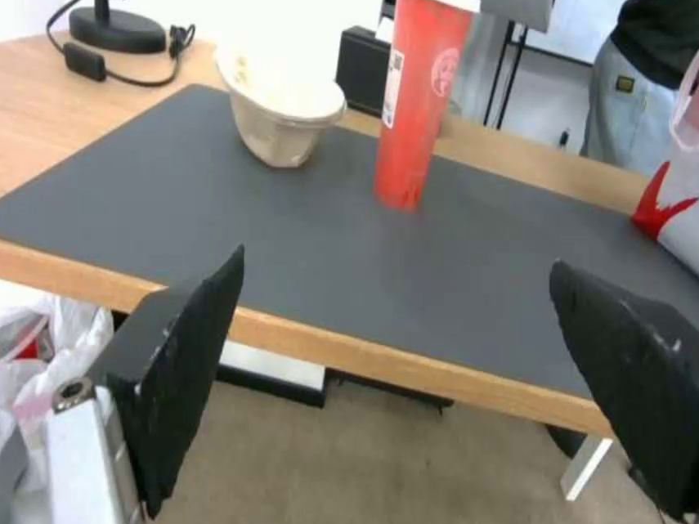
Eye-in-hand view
The distance from the camera to the surface at (423,211) is 0.477 m.
Taking depth into account, the surface at (369,91) and the surface at (119,472) are 0.702 m apart.
The surface at (208,230) is at a depth of 0.353 m.
The surface at (456,473) has a depth from the camera of 1.252 m.
Behind the surface at (203,132), at a greater camera distance, sits the surface at (369,91), by 0.215 m.
